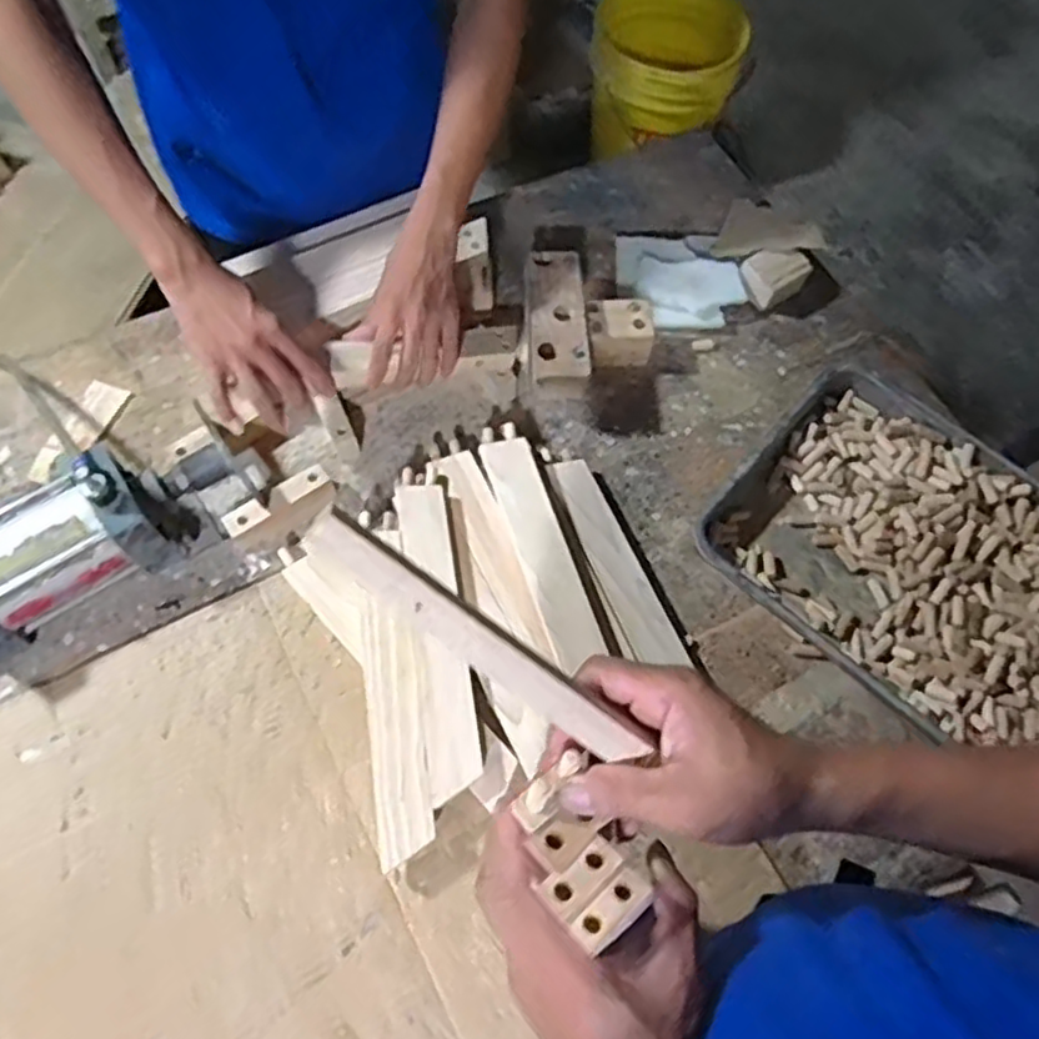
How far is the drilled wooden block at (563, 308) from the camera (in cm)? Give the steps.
Edges: (549, 251), (562, 380)
Physical span ≈ 13.4 cm
Span in the image = √((562 − 549)² + (380 − 251)²) = 130 px
Focal length ≈ 810 px
Distance from the camera = focal length × physical span ÷ span in the image = 810 × 13.4 ÷ 130 = 83.5 cm
